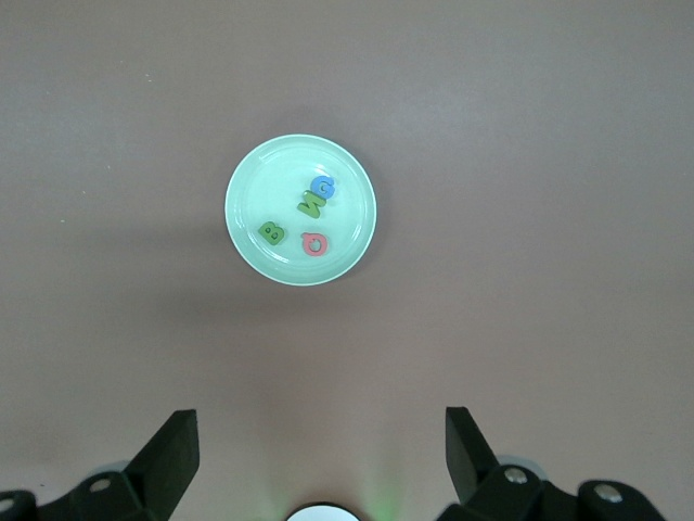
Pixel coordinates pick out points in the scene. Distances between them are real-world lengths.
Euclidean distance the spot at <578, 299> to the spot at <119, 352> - 67.8 centimetres.
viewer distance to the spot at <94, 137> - 55.4 centimetres.
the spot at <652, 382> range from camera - 62.5 centimetres.
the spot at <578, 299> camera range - 59.7 centimetres.
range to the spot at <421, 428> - 64.8 centimetres.
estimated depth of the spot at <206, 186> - 56.7 centimetres.
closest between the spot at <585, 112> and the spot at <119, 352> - The spot at <585, 112>.
